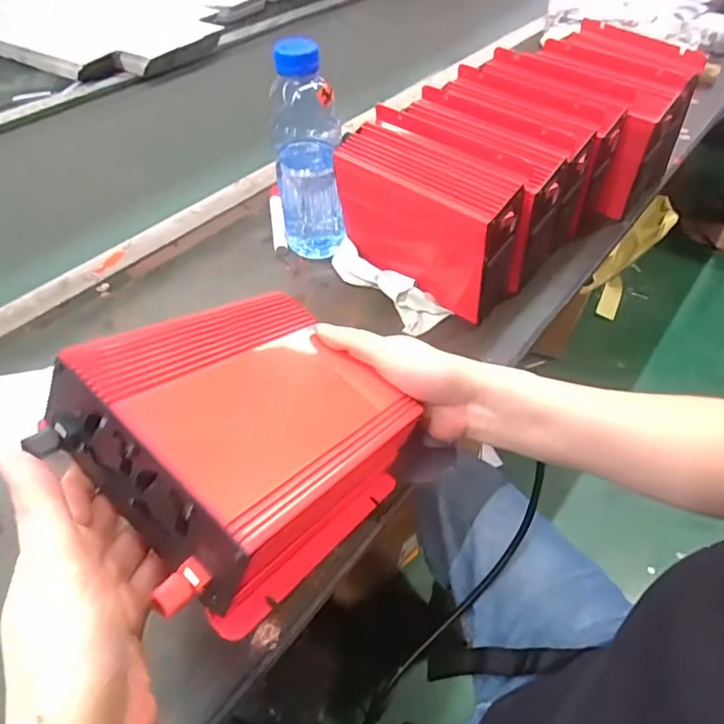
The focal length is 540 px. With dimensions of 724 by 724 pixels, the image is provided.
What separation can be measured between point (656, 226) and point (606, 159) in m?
0.82

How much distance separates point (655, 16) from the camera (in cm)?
98.8

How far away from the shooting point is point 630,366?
1.45 meters

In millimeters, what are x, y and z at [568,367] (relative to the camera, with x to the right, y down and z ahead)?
(555, 15, 1440)

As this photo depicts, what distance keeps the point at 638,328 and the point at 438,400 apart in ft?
4.43

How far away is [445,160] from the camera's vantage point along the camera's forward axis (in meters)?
0.47

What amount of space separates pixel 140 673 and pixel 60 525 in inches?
3.21

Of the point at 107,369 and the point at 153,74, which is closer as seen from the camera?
the point at 107,369

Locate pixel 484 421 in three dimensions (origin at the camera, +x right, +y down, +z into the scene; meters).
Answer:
(0.084, 0.041, 0.368)

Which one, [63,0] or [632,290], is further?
[632,290]

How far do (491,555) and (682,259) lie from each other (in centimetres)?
146.1

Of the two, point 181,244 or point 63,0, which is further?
point 63,0

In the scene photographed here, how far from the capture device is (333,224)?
1.904 ft

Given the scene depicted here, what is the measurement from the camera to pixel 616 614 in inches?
19.70

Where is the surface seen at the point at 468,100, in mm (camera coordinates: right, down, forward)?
(103, -253, 518)

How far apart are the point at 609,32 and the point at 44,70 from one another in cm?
85.8

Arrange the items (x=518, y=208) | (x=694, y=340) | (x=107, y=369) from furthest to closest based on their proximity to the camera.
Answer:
(x=694, y=340)
(x=518, y=208)
(x=107, y=369)

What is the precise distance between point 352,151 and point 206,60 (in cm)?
62.7

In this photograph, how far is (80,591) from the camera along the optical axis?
20.0 centimetres

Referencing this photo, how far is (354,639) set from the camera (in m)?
0.99

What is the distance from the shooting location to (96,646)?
0.635ft

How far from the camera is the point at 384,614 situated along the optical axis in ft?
3.36

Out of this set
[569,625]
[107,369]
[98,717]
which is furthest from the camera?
[569,625]
